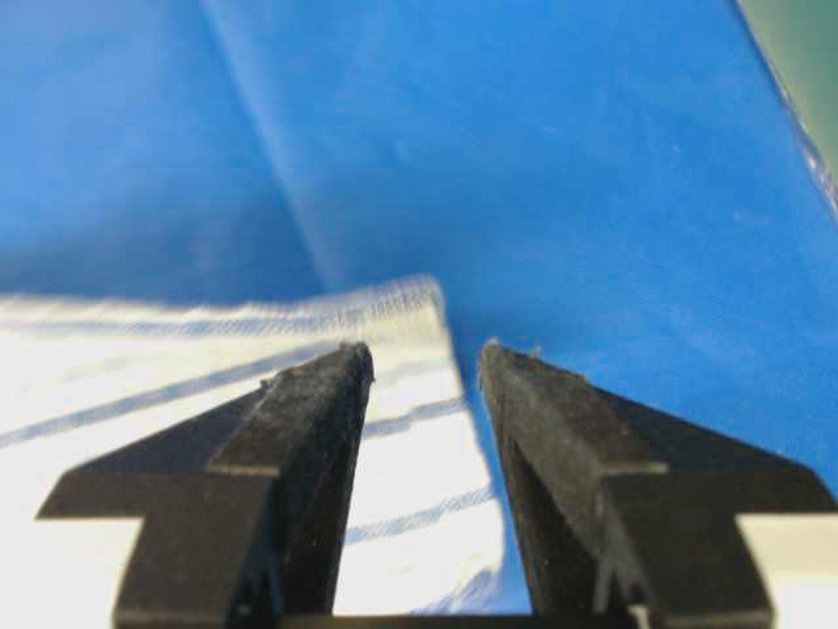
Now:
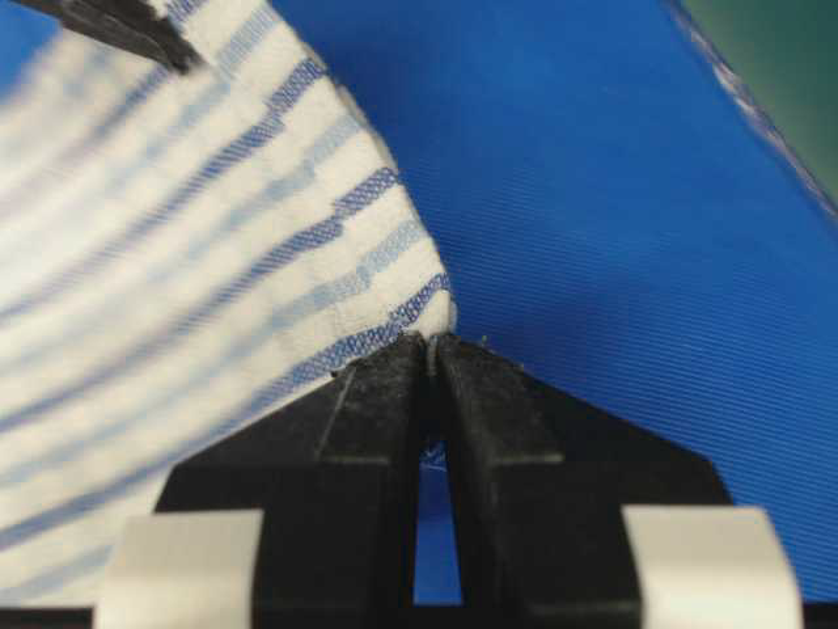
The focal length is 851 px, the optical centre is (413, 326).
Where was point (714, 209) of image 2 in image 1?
[803, 324]
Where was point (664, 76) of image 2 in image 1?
[774, 198]
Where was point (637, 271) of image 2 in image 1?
[734, 372]
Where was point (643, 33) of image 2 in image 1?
[760, 155]
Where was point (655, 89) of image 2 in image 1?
[765, 209]
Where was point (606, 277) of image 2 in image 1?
[709, 374]
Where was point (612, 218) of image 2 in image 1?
[718, 322]
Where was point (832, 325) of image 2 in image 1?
out of view
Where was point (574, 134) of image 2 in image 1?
[692, 241]
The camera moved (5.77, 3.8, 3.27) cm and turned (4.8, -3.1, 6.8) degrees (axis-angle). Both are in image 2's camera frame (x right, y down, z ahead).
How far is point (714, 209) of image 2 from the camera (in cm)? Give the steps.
Match in image 1: (803, 324)
Lens distortion: small
Without the rotation = (803, 324) rotated by (-4.8, 3.1, -6.8) degrees = (862, 346)
Parallax in x = 862 - 714 = 148 px
Pixels from centre = 862 - 413 = 449 px
Depth = (focal length * move right - pixels from centre * move ahead) / parallax = (851 * 5.77 - 449 * 3.27) / 148 = (4910.27 - 1468.23) / 148 = 3442.04 / 148 = 23.3 cm
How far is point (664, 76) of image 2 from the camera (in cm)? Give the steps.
Match in image 1: (774, 198)
Lens distortion: small
Without the rotation = (774, 198) rotated by (-4.8, 3.1, -6.8) degrees = (811, 223)
Parallax in x = 811 - 664 = 147 px
Pixels from centre = 811 - 413 = 398 px
Depth = (focal length * move right - pixels from centre * move ahead) / parallax = (851 * 5.77 - 398 * 3.27) / 147 = (4910.27 - 1301.46) / 147 = 3608.81 / 147 = 24.5 cm
